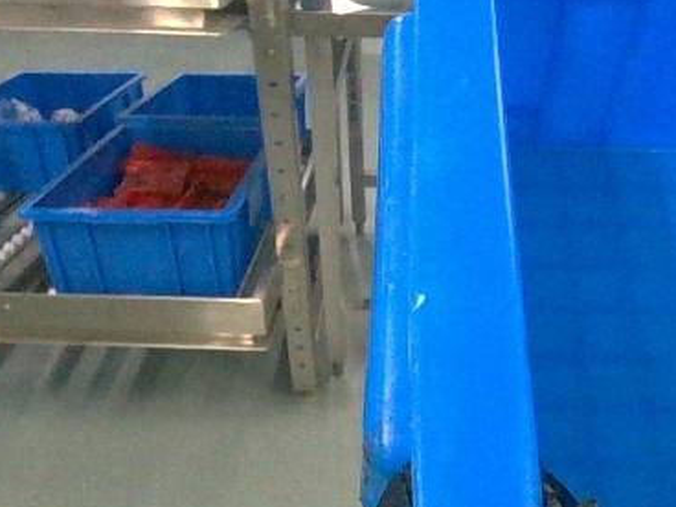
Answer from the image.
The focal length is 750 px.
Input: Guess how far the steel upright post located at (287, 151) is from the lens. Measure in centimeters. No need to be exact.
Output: The camera is separated from the steel upright post located at (287, 151) by 123cm.
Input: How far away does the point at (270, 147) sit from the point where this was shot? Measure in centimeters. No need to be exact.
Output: The point at (270, 147) appears at a camera distance of 122cm.
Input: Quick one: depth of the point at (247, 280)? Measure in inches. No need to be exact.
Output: From the viewpoint of this photo, the point at (247, 280) is 51in away.
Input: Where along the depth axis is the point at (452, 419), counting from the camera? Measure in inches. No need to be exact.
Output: From the viewpoint of this photo, the point at (452, 419) is 3in away.
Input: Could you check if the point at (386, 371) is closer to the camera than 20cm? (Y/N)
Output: Y.
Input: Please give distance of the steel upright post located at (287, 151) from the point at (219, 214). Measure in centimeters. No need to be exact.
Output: The steel upright post located at (287, 151) and the point at (219, 214) sit about 15cm from each other.
